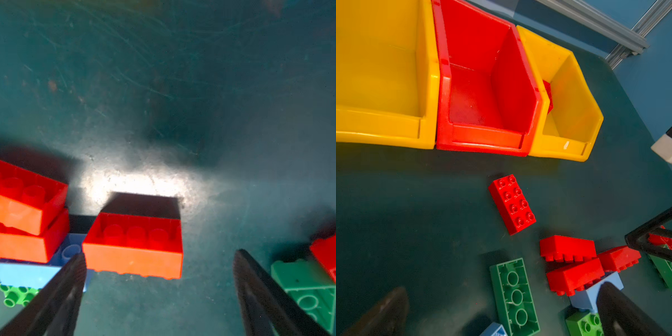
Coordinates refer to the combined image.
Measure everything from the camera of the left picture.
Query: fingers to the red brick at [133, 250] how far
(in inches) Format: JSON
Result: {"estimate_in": 0.8}
